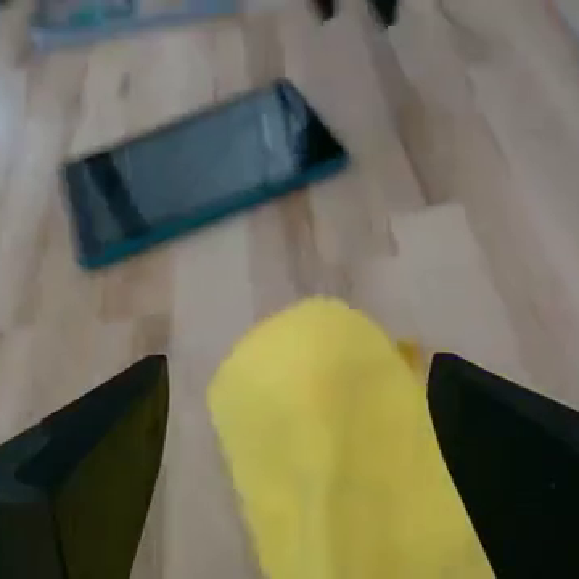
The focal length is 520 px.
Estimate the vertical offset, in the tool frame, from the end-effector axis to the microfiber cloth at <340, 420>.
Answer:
down 7.2 centimetres
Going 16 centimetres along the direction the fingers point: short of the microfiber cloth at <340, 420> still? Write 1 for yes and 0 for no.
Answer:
0
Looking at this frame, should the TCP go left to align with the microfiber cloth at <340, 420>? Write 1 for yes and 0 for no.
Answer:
0
